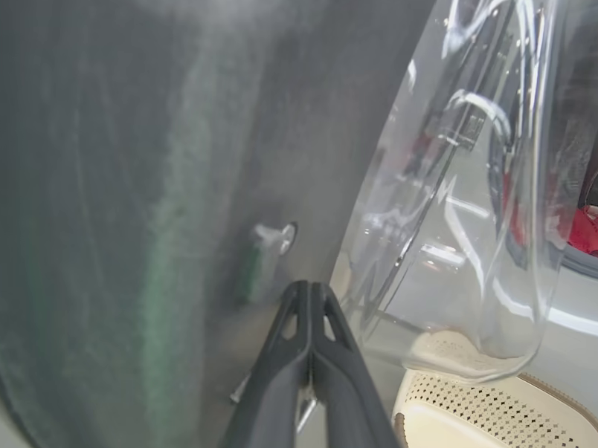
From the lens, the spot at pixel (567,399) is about 17 inches away.
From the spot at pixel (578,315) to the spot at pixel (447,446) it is 11 inches.
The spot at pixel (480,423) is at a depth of 21 inches.
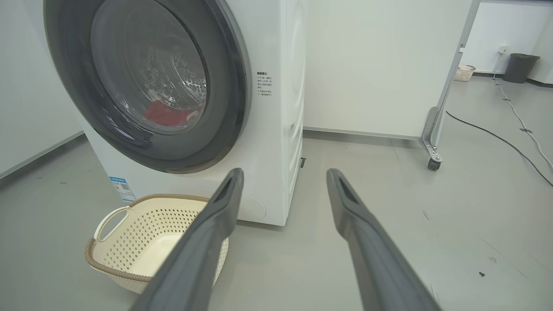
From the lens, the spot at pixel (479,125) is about 50 inches away.
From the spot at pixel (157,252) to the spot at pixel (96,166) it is 27 inches.
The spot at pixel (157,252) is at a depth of 23 inches.
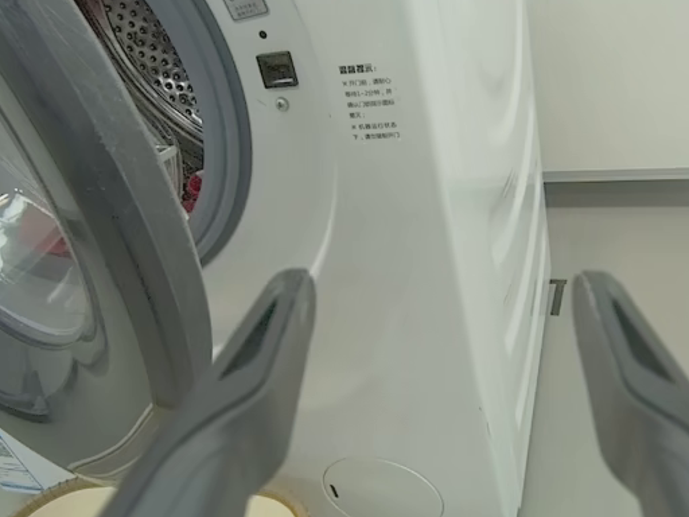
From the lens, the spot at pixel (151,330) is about 12 inches away.
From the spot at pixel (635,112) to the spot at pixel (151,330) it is 32 inches.
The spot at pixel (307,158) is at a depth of 17 inches.
